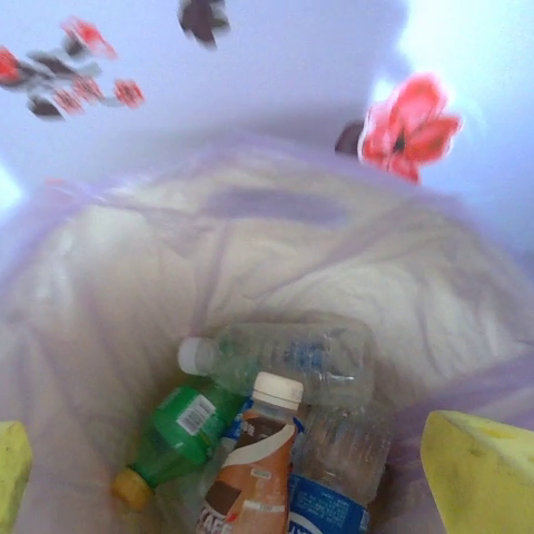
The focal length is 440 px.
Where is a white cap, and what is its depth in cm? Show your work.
Position in the image: (282, 392)
Opposite edges: (255, 384), (302, 398)
Size in the image = √((302 − 255)² + (398 − 384)²) = 49 px
Real size ≈ 3.2 cm
Depth = focal length × real size / size in the image = 440 × 3.2 / 49 = 28.7 cm
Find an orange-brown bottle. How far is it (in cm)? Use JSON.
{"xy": [247, 500], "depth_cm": 26.2}
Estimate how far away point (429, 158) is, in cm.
34.5
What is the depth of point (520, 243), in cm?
41.4
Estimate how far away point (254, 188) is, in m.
0.249
